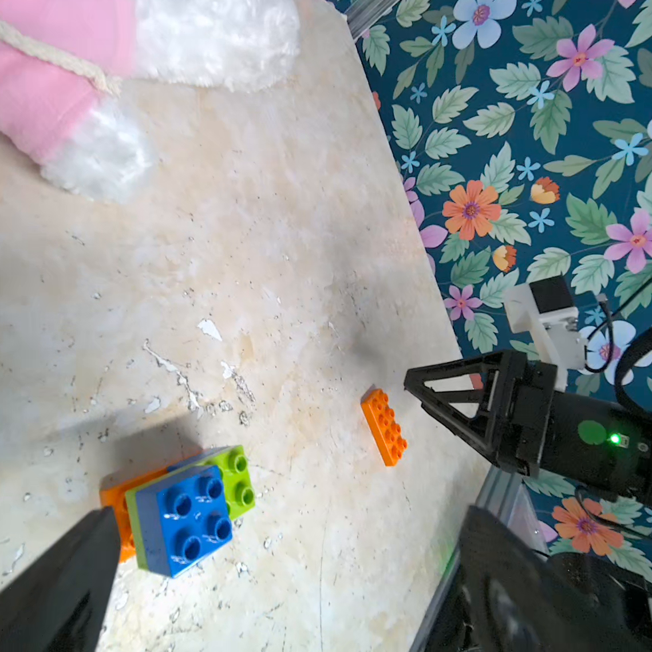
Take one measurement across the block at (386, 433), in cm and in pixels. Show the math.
Physical size ≈ 6.9 cm
Endpoints: (370, 394), (398, 460)
Size in the image = √((398 − 370)² + (460 − 394)²) = 72 px
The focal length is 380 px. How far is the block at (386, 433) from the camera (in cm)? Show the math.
Depth = focal length × physical size ÷ size in the image = 380 × 6.9 ÷ 72 = 36.4 cm
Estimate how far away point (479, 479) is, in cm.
54.1
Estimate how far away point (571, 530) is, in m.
0.644
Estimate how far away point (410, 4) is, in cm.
65.2
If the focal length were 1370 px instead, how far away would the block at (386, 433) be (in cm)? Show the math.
Depth = focal length × physical size ÷ size in the image = 1370 × 6.9 ÷ 72 = 131.3 cm
